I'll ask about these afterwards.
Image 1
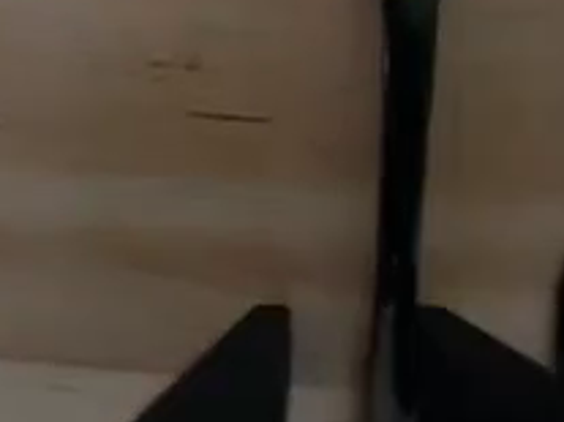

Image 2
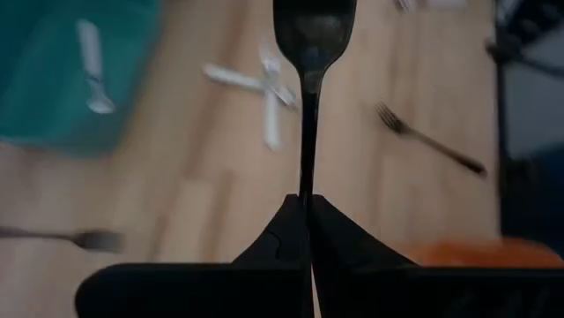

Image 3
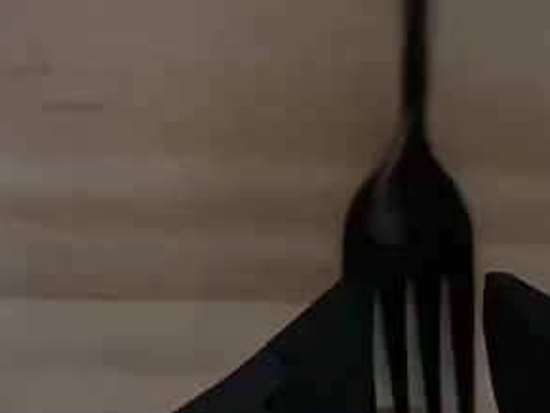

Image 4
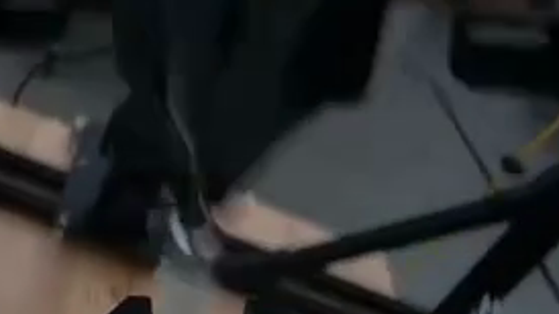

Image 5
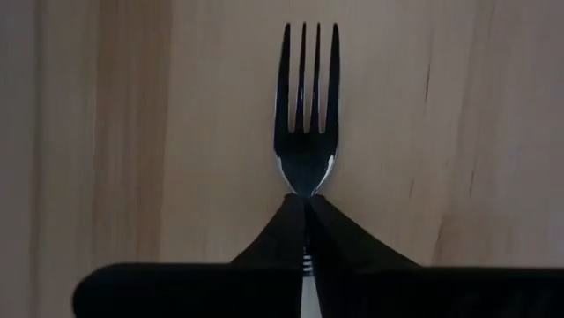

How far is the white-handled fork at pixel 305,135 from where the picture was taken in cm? 10.1cm
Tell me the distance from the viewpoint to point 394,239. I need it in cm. 10.9cm
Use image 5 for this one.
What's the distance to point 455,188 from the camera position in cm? 10.6cm
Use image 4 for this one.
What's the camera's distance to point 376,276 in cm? 81.9cm
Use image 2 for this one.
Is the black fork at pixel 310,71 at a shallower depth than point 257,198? yes
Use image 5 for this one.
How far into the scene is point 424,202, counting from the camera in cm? 10.7cm
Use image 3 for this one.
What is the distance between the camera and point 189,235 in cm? 11.3cm
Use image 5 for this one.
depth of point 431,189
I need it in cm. 10.6cm
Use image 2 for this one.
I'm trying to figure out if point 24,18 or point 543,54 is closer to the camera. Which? point 24,18
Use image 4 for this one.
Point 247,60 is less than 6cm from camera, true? no
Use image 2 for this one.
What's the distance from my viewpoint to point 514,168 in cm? 43.3cm
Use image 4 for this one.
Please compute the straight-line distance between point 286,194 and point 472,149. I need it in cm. 166.0cm
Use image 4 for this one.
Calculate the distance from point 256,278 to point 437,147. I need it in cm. 310.9cm
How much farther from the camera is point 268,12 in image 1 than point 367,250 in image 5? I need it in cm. 2.4cm
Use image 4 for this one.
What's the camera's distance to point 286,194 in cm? 248.5cm
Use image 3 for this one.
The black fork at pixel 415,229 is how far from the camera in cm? 11.2cm
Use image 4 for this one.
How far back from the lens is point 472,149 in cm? 381.1cm
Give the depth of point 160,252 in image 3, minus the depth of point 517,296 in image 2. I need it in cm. 7.9cm
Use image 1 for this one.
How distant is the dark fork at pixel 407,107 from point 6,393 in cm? 5.7cm
